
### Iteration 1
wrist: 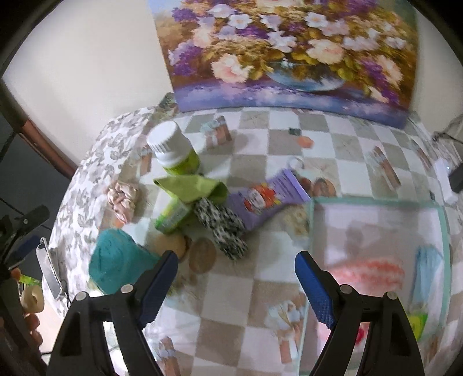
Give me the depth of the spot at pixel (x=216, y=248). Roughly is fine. 24 centimetres
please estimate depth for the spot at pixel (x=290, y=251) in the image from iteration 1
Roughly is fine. 22 centimetres
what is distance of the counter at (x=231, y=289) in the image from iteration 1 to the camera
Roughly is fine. 21 centimetres

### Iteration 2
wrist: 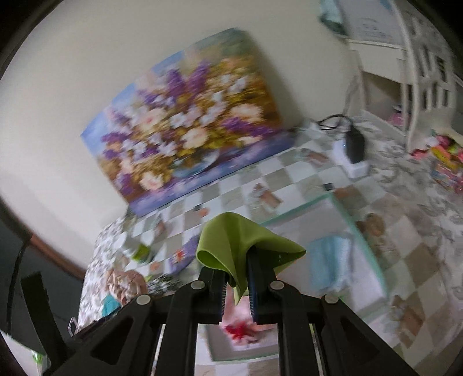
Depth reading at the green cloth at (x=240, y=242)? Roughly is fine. 11 centimetres
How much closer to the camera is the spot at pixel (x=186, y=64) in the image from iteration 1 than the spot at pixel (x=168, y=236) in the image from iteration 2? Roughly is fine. 18 centimetres
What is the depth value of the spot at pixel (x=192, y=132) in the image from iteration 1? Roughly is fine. 36 centimetres
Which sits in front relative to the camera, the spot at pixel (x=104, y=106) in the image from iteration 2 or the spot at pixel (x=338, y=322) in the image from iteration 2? the spot at pixel (x=338, y=322) in the image from iteration 2
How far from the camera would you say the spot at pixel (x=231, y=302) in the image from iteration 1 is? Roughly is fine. 21 centimetres
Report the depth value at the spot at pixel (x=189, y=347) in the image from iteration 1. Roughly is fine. 18 centimetres
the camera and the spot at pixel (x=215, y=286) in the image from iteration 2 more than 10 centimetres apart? no
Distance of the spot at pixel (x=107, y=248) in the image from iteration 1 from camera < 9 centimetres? no
